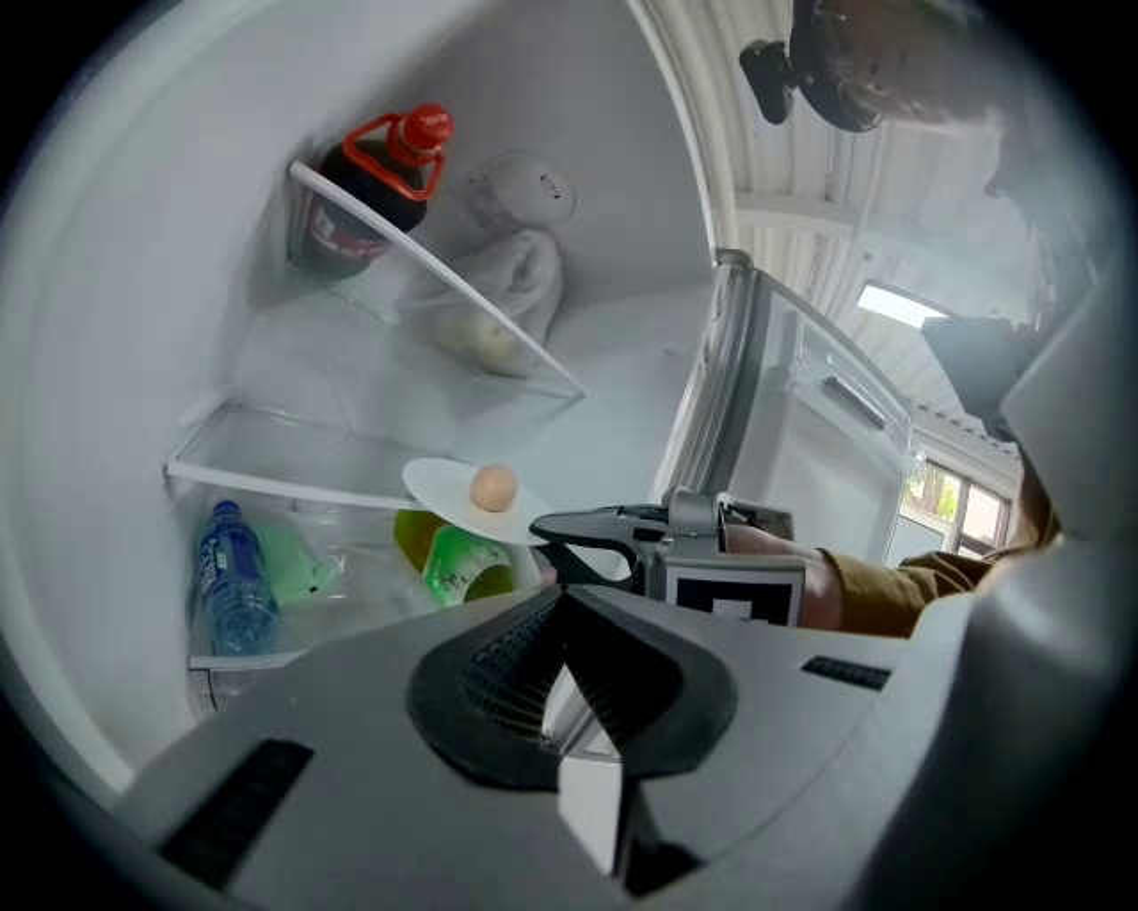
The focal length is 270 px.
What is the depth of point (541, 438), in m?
0.430
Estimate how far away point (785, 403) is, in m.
0.274
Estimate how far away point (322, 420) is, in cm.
33.6
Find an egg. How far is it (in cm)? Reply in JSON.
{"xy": [495, 484], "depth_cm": 22.5}
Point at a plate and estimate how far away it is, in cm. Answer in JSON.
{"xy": [436, 483], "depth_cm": 21.9}
